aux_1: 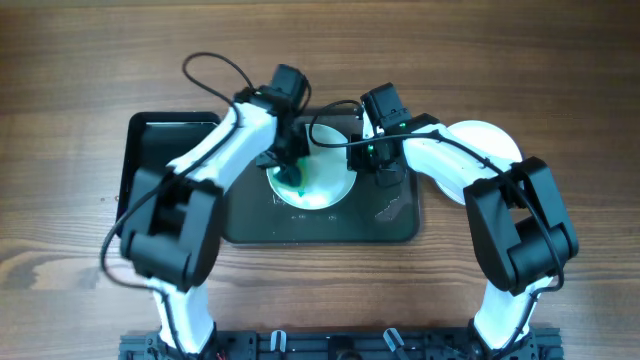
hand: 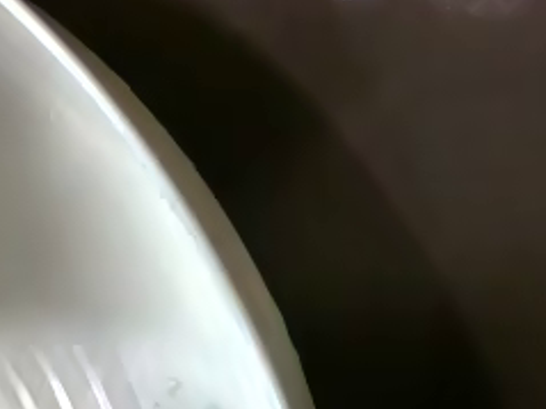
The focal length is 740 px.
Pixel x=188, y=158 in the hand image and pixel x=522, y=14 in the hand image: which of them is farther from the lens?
pixel x=188, y=158 in the hand image
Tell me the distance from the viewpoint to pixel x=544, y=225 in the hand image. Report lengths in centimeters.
~8.0 centimetres
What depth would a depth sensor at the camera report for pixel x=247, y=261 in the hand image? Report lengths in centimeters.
~9.5 centimetres
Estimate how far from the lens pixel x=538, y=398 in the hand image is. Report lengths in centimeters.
~8.3 centimetres
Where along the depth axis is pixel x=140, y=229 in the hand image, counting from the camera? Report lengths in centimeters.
~9.9 centimetres
